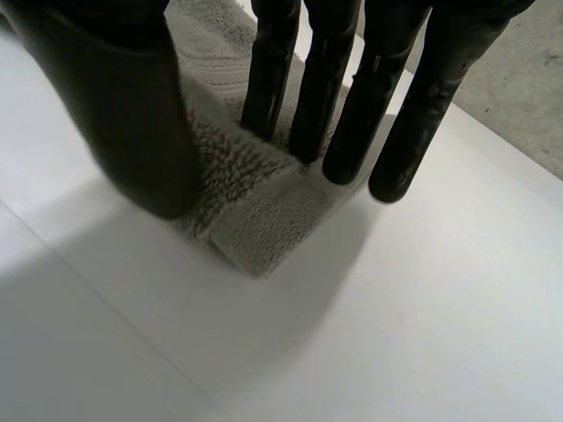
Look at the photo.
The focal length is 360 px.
Looking through the camera, point column 527, row 169 is about 44.5 cm away.
Along the camera's viewing axis, point column 415, row 386 is 13.5 cm out.
The z-distance from the camera to point column 56, row 407 is 8.0 cm.
Looking at point column 41, row 283 and point column 16, row 128, the camera sits closer to point column 41, row 283.
Seen from the camera, point column 370, row 394 lies at a depth of 12.3 cm.
The range from the camera to point column 104, row 273 is 10.1 cm.
The direct distance between point column 16, row 128 and point column 527, row 169 works out to 51.2 cm.
